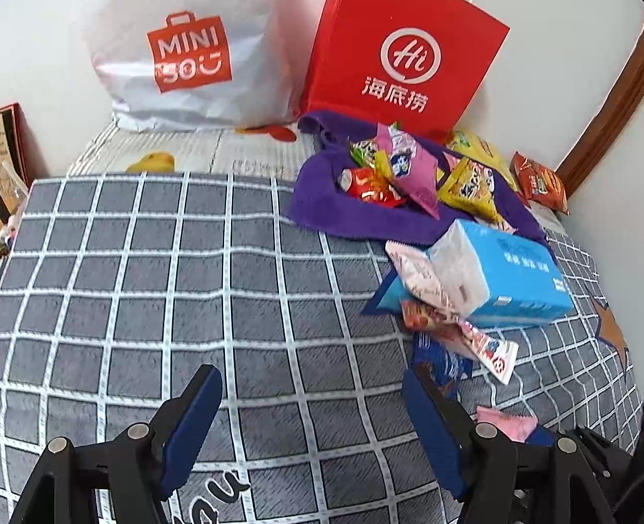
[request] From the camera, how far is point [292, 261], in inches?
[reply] 9.7 inches
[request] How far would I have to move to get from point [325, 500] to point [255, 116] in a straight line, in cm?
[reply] 40.7 centimetres
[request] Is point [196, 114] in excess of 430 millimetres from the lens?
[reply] No
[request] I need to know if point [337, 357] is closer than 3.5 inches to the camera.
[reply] No
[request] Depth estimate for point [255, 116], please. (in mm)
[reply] 361 millimetres
